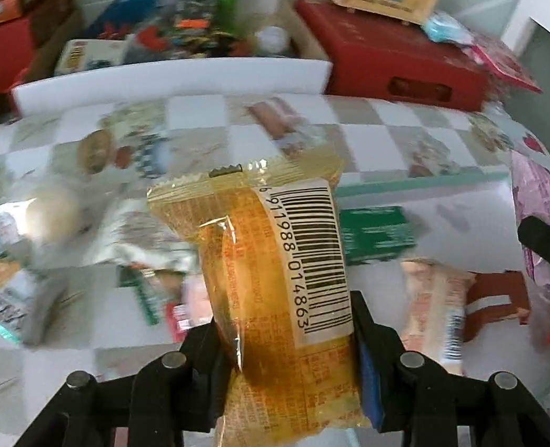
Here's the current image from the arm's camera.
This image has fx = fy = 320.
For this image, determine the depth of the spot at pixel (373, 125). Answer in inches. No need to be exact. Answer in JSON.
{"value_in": 14}

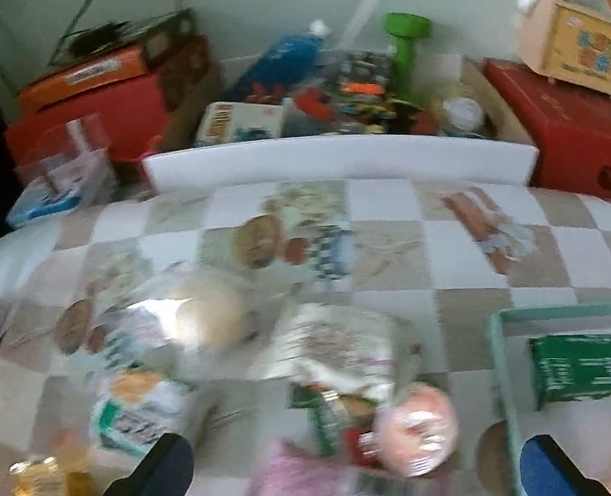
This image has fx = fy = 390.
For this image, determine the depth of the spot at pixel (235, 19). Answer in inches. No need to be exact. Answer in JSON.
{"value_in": 22}

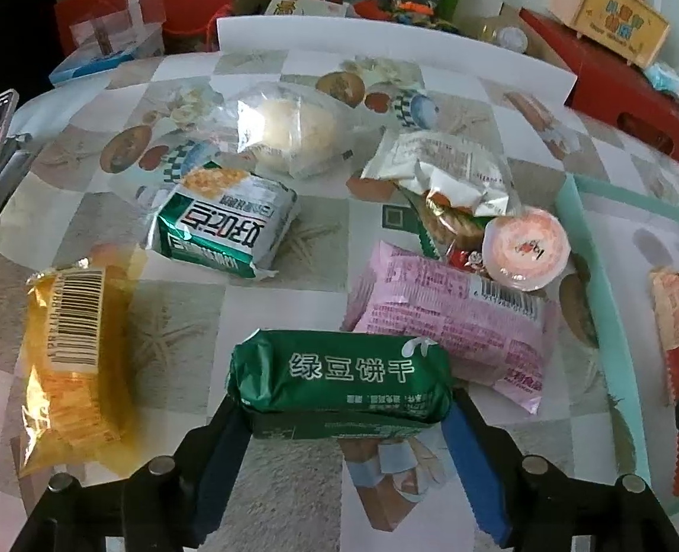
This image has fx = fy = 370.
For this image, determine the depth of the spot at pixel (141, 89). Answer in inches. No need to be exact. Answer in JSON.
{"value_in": 10}

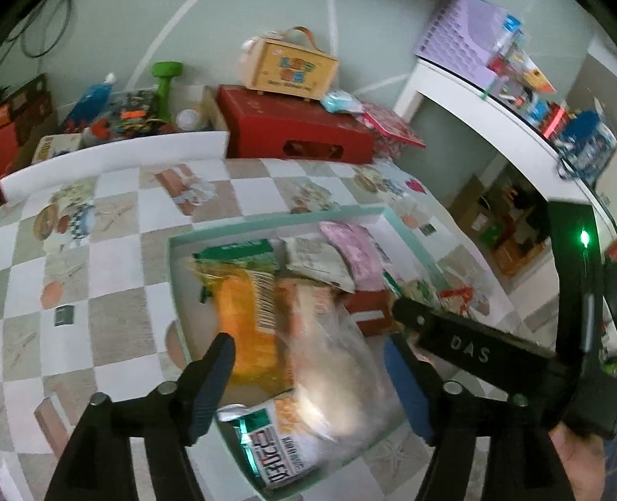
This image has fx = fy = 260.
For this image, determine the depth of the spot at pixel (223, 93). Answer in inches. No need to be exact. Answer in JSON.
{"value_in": 19}

